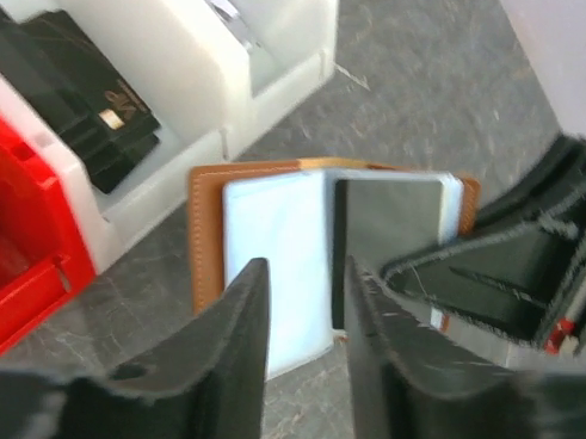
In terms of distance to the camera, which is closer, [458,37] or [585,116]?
[458,37]

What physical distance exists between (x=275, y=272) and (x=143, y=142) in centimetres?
14.0

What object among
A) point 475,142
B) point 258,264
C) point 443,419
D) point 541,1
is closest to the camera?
point 443,419

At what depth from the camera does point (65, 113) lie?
294 millimetres

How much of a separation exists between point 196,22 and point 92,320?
0.561ft

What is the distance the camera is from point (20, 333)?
23.2 centimetres

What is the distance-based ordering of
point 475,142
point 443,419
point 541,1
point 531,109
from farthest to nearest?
1. point 541,1
2. point 531,109
3. point 475,142
4. point 443,419

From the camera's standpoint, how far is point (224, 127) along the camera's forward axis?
1.013 feet

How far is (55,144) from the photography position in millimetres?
219

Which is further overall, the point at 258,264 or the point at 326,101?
the point at 326,101

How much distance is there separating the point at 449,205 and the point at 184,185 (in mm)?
146

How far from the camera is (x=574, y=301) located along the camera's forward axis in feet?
0.786

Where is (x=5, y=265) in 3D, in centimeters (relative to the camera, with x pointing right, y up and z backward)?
(-14.4, -2.3, -26.4)

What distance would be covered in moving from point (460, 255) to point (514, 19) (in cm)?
61.8

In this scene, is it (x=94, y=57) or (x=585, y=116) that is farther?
(x=585, y=116)

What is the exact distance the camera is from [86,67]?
31.7 centimetres

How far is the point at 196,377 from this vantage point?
0.069 m

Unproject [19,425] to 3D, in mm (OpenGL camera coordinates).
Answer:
(-17, -13, -33)

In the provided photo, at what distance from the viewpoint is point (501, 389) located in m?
0.035

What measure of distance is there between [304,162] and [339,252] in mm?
49

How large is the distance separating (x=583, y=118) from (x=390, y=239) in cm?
56.5

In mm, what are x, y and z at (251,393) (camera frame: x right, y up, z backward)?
(-8, -32, -97)

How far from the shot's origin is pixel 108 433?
4.1cm
